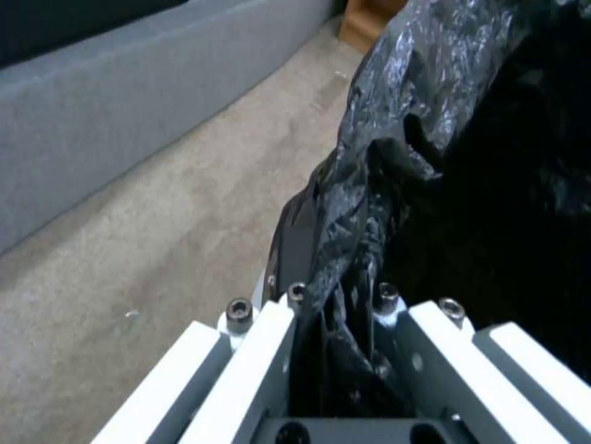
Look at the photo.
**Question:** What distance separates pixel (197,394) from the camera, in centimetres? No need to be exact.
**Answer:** 7 centimetres

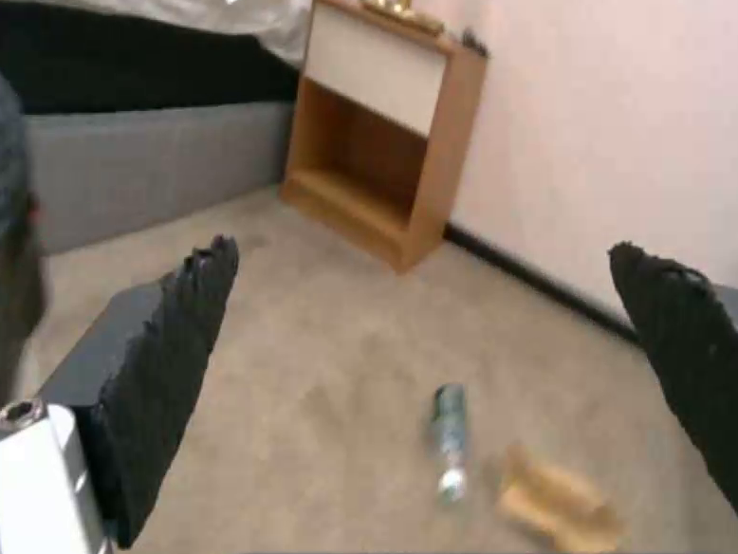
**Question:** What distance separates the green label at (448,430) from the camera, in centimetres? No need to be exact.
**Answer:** 72 centimetres

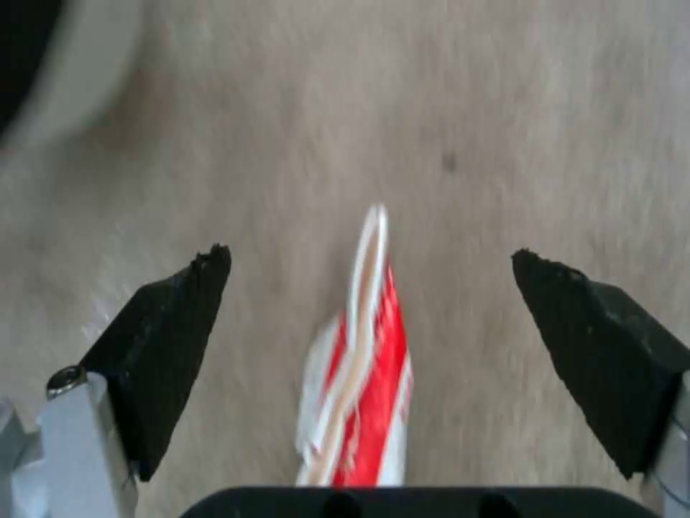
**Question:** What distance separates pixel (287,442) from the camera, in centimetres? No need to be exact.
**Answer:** 27 centimetres

